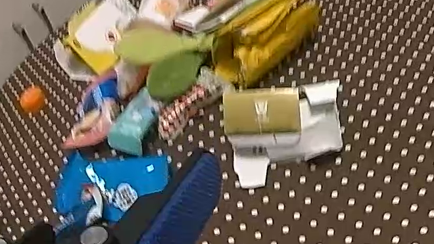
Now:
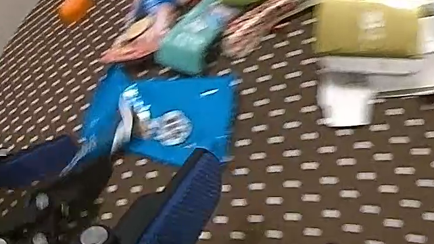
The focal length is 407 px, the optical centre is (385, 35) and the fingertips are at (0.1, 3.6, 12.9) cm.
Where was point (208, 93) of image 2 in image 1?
[149, 168]
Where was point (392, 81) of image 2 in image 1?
[281, 151]
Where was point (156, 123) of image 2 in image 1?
[113, 193]
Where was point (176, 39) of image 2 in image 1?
[121, 128]
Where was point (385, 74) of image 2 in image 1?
[276, 146]
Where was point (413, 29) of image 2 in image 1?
[296, 110]
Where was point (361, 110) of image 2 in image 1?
[261, 174]
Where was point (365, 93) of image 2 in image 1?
[262, 160]
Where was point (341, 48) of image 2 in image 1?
[243, 129]
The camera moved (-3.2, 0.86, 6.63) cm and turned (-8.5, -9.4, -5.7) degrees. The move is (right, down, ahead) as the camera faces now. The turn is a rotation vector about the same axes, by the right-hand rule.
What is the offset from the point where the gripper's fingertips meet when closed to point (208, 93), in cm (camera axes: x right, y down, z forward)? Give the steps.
Same point in image 1: (149, 168)
Lens distortion: too large to triangulate
Depth by eye ≈ 19.6 cm
Right of the camera ≈ -9.2 cm
Down from the camera ≈ 3.0 cm
From the fingertips = (right, down, depth) - fingertips = (-9.2, 3.0, 19.6) - (0.1, 3.6, 12.9) = (-9.3, -0.6, 6.7) cm
Would closing now pinch that exact spot? no
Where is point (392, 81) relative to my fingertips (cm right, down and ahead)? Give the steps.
Same point in image 1: (281, 151)
Lens distortion: too large to triangulate
Depth by eye ≈ 19.6 cm
Right of the camera = (x - centre x) · depth / focal length = (392 - 385) · 19.6 / 407 = 0.3 cm
Down from the camera = (y - centre y) · depth / focal length = (81 - 35) · 19.6 / 407 = 2.2 cm
From the fingertips = (right, down, depth) - fingertips = (0.3, 2.2, 19.6) - (0.1, 3.6, 12.9) = (0.2, -1.4, 6.7) cm
Would closing now pinch that exact spot? no
